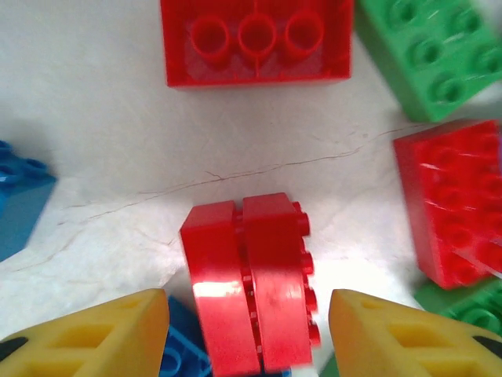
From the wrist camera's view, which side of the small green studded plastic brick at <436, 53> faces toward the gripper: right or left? Left.
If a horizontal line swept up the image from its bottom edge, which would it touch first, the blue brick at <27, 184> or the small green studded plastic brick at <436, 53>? The blue brick.
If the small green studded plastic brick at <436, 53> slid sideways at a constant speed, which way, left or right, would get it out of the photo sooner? Right.
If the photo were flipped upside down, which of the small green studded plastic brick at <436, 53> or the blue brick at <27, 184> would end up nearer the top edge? The blue brick.
